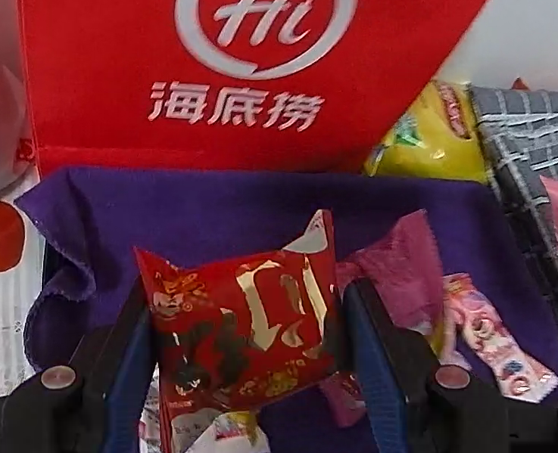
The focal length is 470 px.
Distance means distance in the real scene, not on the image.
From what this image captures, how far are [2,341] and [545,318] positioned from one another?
1.170ft

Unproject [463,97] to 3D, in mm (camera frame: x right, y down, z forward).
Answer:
(178, -119, 408)

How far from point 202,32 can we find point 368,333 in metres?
0.16

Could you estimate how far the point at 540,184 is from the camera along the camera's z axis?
35.0 centimetres

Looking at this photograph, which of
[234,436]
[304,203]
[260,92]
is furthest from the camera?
[304,203]

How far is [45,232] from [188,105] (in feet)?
0.34

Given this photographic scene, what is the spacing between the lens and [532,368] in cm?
27.3

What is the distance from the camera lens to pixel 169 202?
0.28m

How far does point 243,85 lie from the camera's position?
0.23 m

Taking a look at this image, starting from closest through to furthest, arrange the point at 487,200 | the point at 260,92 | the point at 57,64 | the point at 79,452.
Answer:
the point at 79,452 < the point at 57,64 < the point at 260,92 < the point at 487,200

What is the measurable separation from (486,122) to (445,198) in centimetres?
8.2

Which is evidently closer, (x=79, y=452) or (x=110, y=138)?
(x=79, y=452)

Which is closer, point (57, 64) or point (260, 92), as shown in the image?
point (57, 64)

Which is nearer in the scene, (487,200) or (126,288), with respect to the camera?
(126,288)

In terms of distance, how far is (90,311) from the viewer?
23.9 centimetres

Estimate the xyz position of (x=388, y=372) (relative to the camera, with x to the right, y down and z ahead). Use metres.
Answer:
(0.020, 0.027, 0.081)

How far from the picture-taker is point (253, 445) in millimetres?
223

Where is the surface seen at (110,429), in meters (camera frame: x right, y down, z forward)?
(-0.028, 0.035, 0.070)

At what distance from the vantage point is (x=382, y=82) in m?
0.25

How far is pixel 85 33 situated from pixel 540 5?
1.410 feet

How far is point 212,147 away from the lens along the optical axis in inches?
10.66

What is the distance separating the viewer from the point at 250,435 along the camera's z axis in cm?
22.2

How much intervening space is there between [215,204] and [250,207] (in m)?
0.02
